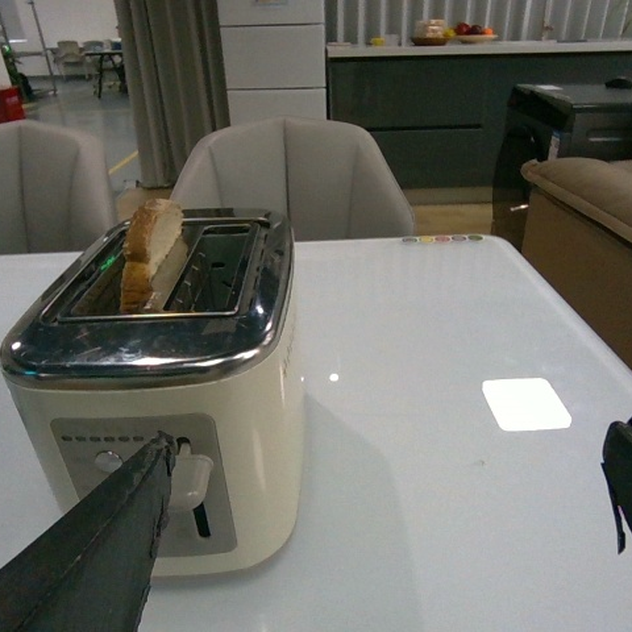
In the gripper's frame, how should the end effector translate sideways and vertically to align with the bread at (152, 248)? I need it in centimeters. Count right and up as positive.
-11.6, -5.4

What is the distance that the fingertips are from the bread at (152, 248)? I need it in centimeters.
26.4

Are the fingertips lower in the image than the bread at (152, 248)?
yes

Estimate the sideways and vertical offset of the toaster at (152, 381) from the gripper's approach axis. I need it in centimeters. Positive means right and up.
-9.1, -8.0

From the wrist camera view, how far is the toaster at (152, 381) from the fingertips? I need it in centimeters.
17.5

